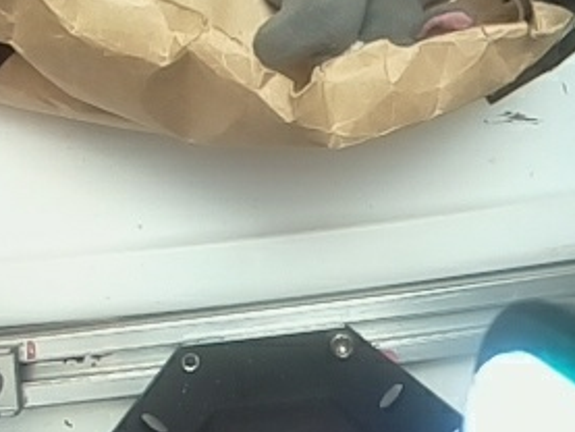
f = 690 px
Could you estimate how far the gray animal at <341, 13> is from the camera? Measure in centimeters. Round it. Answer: About 25 centimeters from the camera.
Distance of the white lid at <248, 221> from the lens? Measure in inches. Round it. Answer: Roughly 11 inches from the viewpoint.
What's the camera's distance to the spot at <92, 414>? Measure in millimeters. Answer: Looks like 286 millimeters.
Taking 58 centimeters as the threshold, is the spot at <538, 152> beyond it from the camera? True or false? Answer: false
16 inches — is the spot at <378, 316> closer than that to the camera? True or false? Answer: true
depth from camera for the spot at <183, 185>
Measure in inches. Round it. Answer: It's roughly 11 inches from the lens.
